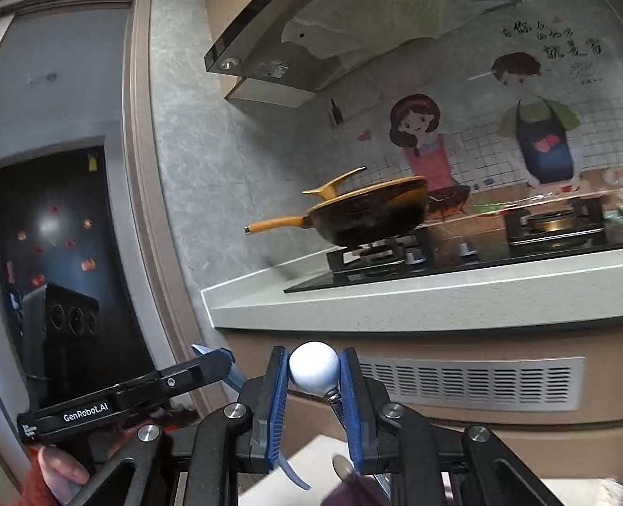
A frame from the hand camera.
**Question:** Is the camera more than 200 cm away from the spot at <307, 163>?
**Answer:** No.

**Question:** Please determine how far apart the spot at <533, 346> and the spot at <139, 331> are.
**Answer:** About 218.6 cm.

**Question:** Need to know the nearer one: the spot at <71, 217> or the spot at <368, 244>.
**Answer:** The spot at <368, 244>.

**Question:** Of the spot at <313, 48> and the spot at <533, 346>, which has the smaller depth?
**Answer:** The spot at <533, 346>.

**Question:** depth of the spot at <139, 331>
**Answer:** About 176.7 cm.

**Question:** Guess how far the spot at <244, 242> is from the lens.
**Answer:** About 85.0 cm.

